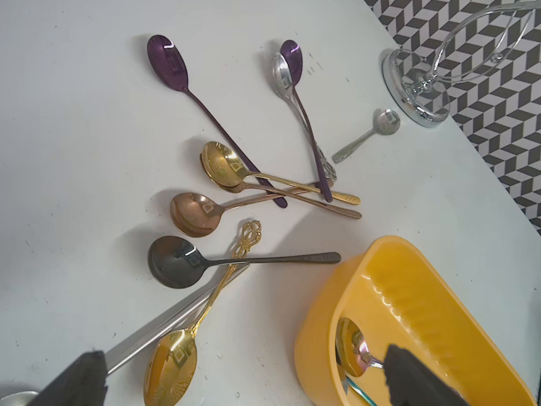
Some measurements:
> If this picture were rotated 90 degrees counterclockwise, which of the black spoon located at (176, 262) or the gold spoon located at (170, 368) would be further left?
The black spoon
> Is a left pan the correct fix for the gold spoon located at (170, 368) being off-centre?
Yes
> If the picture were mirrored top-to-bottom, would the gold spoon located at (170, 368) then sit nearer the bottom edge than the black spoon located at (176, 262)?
No
